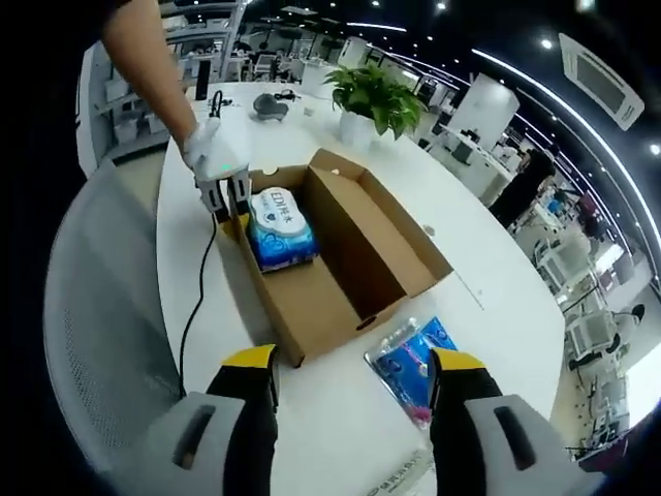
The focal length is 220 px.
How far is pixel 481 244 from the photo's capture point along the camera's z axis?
0.622 meters

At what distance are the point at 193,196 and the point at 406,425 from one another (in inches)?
21.28

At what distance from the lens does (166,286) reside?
0.769 ft

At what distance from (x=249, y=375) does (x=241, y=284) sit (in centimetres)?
25.1

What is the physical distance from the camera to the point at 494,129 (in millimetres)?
3642

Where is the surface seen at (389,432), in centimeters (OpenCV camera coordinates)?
(5.7, 24.2, 21.6)

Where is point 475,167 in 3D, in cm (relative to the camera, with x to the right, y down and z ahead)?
(186.7, -123.8, 260.9)

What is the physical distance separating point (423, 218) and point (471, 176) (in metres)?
2.845

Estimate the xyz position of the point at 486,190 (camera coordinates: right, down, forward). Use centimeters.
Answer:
(197.1, -87.9, 253.7)

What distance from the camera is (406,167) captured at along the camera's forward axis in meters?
0.772

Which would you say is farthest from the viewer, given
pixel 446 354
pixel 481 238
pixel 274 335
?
pixel 481 238

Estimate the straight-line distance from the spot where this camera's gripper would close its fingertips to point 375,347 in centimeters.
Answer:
18.9

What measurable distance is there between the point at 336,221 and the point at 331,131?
60.3 centimetres

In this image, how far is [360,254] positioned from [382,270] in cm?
4.3

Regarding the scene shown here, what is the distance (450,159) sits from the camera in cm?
357.9

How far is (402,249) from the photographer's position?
36.6 centimetres

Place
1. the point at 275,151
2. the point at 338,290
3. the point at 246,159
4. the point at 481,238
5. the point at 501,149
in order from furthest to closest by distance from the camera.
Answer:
the point at 501,149, the point at 481,238, the point at 275,151, the point at 338,290, the point at 246,159

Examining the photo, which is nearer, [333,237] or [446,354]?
[446,354]

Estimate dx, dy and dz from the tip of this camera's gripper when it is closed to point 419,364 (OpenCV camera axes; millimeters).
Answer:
(79, 83, 107)

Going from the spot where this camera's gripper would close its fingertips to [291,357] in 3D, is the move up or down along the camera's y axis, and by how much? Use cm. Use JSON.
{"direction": "down", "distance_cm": 7.1}

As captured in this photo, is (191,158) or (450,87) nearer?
(191,158)

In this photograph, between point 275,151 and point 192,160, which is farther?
point 275,151

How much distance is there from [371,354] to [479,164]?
3.269 metres

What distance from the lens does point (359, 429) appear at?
0.211m

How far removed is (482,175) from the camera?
2.543m

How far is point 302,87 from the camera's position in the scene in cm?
112.2

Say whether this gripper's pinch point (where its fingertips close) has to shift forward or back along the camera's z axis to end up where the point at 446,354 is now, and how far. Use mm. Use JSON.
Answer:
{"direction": "back", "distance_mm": 37}
